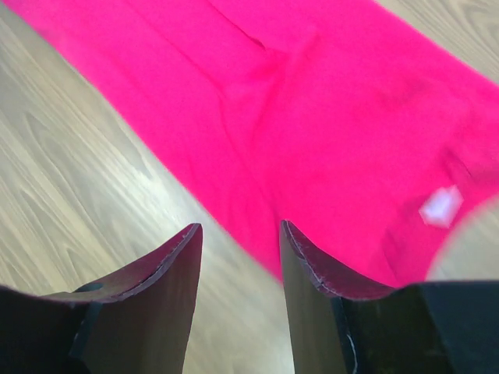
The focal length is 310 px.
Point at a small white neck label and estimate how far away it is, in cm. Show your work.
Position in the image: (439, 210)
Opposite edges: (431, 225), (450, 186)
Size in the image = sqrt((450 - 431)**2 + (225 - 186)**2) = 43 px
Real size ~ 3.5 cm
Depth = focal length * real size / size in the image = 310 * 3.5 / 43 = 25.2 cm
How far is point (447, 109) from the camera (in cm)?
25.8
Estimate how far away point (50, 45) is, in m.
0.38
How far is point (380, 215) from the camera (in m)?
0.27
